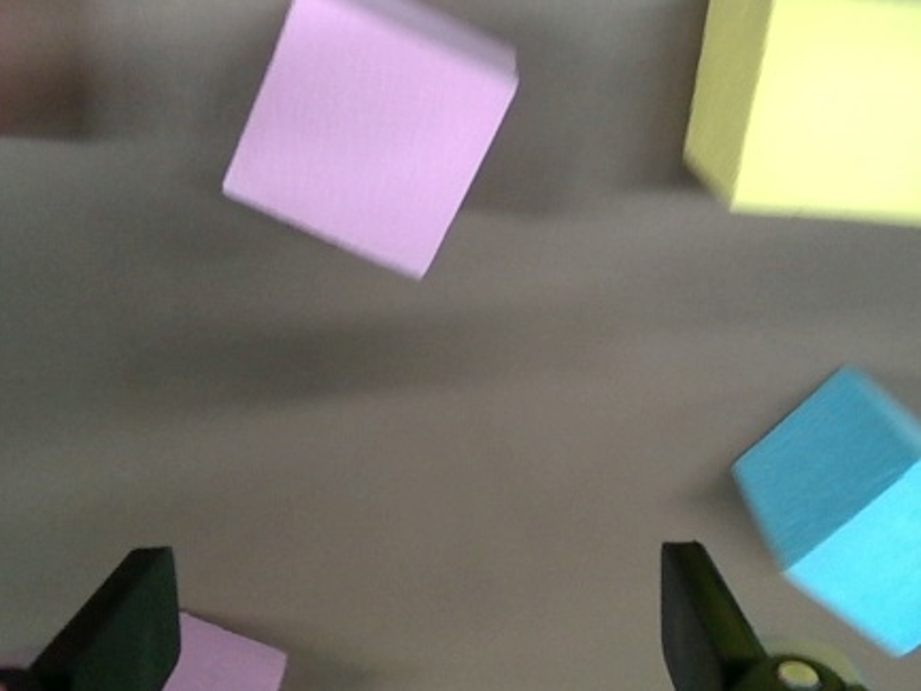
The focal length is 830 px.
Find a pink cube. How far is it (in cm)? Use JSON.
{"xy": [381, 103], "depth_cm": 20.7}
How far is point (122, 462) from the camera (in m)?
0.326
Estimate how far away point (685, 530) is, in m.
0.332
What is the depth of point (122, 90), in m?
0.273
